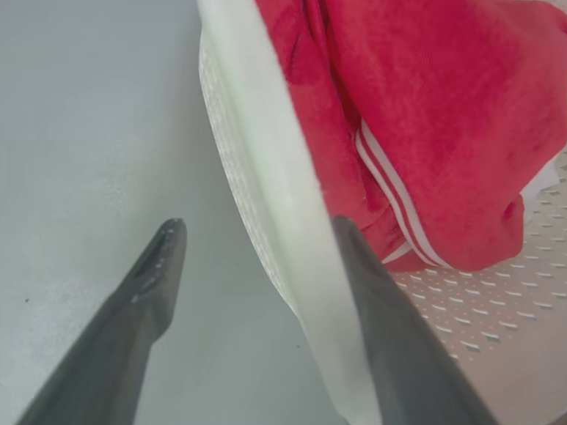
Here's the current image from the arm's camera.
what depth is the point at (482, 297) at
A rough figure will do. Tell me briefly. Close to 20 cm.
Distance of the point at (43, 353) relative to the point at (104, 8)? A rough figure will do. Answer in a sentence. They're about 20 cm apart.
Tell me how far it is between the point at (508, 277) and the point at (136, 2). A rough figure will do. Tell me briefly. 27 cm or so.
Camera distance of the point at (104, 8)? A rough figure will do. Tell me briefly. 20 cm, roughly.
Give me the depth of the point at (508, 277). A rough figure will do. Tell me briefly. 21 cm from the camera.
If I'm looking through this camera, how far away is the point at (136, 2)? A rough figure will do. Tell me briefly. Close to 21 cm.
